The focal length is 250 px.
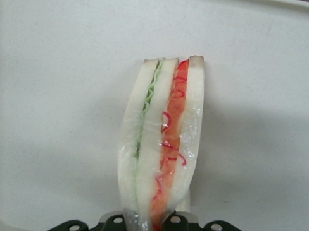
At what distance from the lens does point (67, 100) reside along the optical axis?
219mm

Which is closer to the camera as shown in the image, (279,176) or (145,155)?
(145,155)

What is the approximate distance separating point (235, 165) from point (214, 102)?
2.34 inches

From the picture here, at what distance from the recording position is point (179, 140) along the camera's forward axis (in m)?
0.141

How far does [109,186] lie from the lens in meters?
0.231

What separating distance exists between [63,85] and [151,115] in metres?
0.102

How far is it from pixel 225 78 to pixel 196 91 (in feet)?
0.150

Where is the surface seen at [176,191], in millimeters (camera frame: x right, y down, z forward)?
(12, 40, 127)

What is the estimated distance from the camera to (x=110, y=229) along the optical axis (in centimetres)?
11.1

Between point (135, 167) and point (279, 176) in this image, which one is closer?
point (135, 167)

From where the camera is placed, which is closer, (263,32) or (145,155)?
(145,155)

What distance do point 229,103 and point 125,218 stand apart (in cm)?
12.6

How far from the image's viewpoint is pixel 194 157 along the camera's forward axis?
137 mm

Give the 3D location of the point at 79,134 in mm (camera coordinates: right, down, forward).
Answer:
(-66, 17, 224)

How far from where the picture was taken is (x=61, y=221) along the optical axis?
0.808ft

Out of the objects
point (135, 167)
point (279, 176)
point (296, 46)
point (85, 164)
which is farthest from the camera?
point (85, 164)

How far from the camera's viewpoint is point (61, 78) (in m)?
0.215

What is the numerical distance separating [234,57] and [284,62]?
0.040 meters

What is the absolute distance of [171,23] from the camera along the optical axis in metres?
0.194

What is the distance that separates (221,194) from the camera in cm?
21.7

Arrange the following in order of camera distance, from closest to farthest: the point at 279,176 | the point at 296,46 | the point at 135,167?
the point at 135,167 → the point at 296,46 → the point at 279,176

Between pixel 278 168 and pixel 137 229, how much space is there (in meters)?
0.145

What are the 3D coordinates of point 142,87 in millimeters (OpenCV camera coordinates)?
(-8, -20, 174)
